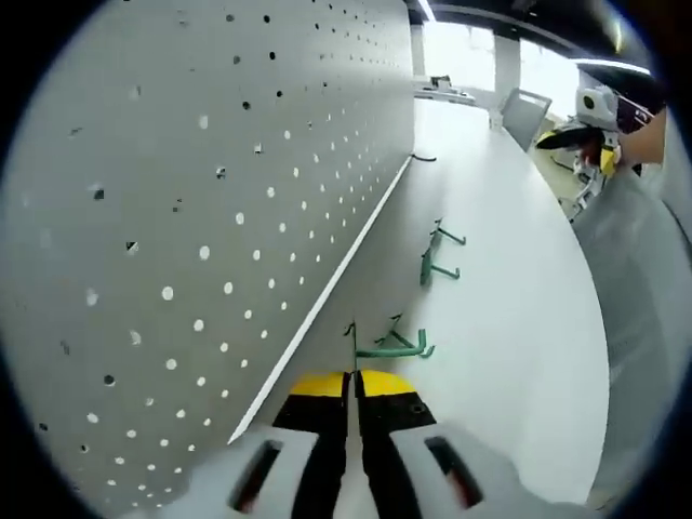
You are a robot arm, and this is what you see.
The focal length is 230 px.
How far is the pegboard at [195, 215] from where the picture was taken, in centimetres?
7.9

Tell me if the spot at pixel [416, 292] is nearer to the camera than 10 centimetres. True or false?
False.

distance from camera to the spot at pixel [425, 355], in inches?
6.8

